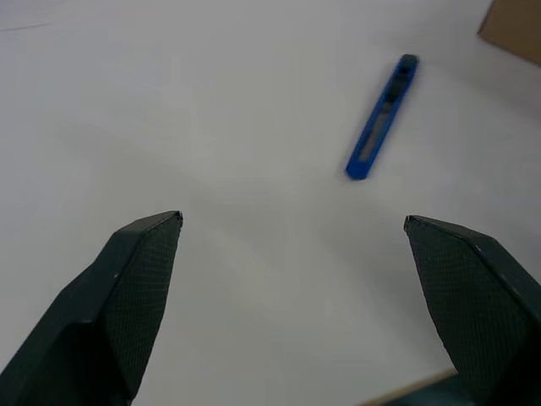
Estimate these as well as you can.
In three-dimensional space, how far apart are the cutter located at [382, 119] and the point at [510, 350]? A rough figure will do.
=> They're about 7 inches apart.
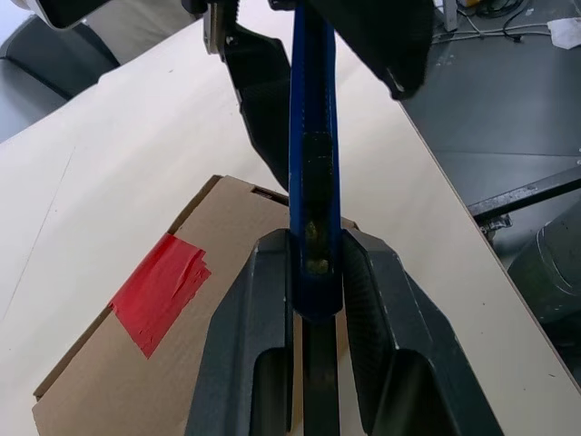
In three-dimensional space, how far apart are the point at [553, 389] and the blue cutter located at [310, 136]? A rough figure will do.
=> They're about 6 inches apart.
